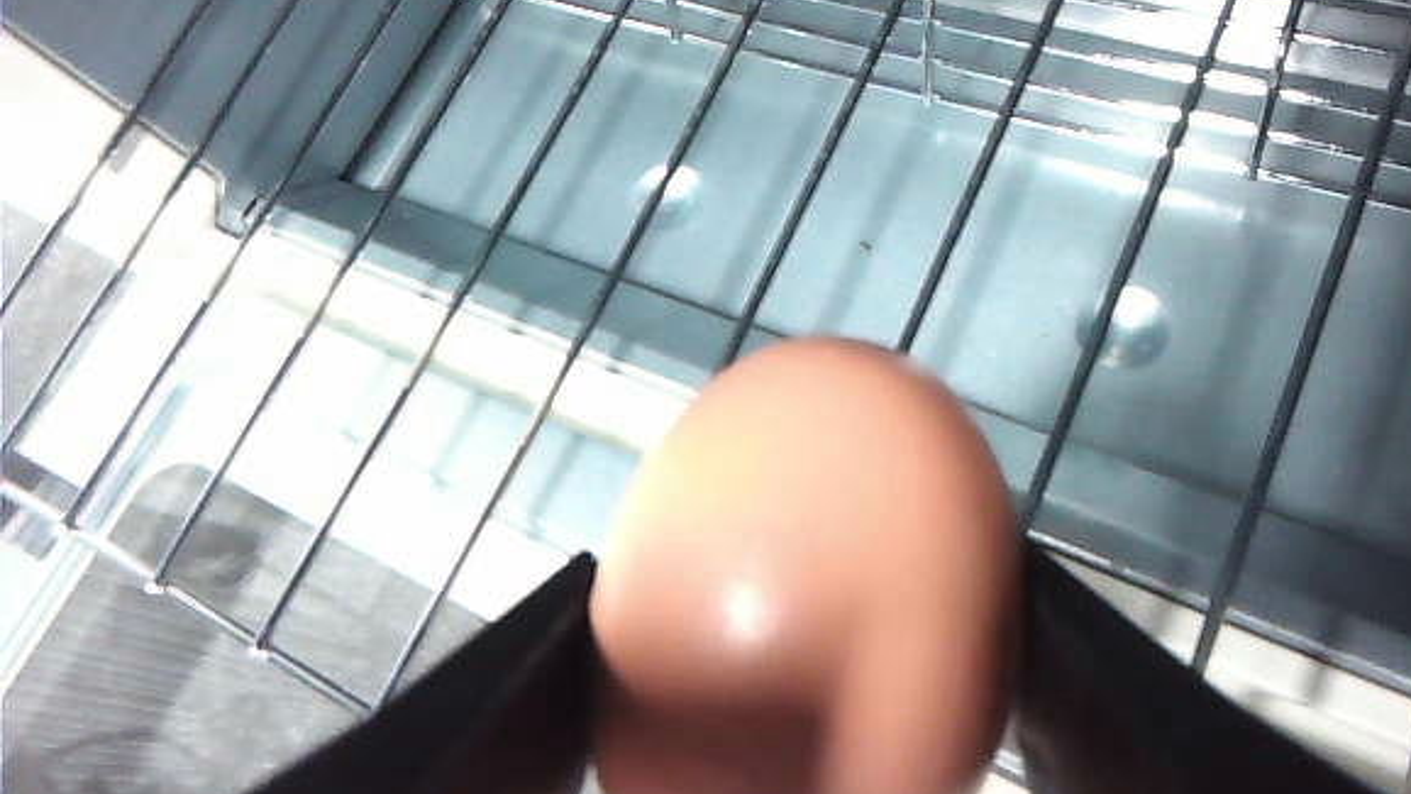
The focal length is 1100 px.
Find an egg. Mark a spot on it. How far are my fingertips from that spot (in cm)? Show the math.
Where the fingertips would meet: at (809, 578), depth ~ 12.3 cm
Egg: at (806, 597), depth ~ 9.0 cm
Ahead = object depth - fingertip depth = 9.0 - 12.3 = -3.3 cm
Right of the fingertips ~ 0.0 cm
Down from the fingertips ~ -0.6 cm
Total distance = sqrt(ahead**2 + right**2 + down**2) = sqrt((-3.3)**2 + 0.0**2 + (-0.6)**2) = 3.4 cm
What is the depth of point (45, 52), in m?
0.195
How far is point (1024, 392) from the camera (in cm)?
20.0
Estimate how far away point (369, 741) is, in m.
0.081
